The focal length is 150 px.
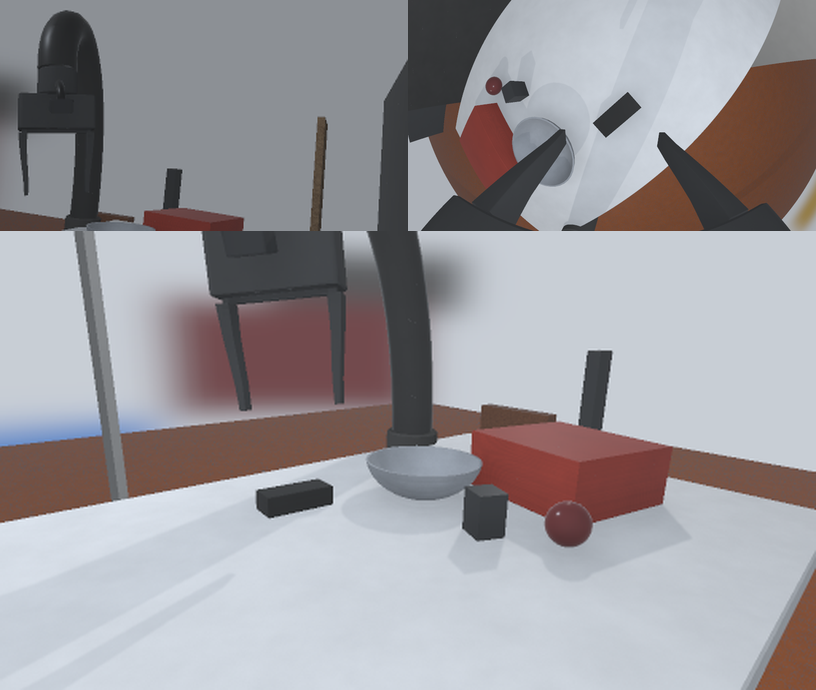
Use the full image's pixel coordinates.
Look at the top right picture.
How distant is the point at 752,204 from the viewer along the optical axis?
3.403ft

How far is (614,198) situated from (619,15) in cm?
36.5

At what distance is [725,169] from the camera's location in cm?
102.7

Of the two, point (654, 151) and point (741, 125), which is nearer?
point (654, 151)

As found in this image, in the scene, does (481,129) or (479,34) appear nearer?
(481,129)

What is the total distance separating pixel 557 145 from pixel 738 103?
4.575 feet

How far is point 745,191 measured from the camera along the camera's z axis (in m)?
1.027

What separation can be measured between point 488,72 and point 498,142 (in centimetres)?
19.0

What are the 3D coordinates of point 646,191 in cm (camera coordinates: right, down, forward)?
(30.4, 66.1, 114.0)

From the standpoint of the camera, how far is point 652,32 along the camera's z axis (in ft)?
0.729

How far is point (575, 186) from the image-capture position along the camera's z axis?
0.287 meters

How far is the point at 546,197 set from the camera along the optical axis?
30.5 cm

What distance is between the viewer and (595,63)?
24.3 centimetres

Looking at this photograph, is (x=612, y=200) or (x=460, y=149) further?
(x=460, y=149)

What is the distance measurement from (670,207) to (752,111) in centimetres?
120.0

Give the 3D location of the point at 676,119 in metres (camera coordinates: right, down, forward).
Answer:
(0.113, 0.007, 0.241)

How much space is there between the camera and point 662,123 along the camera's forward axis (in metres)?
0.245
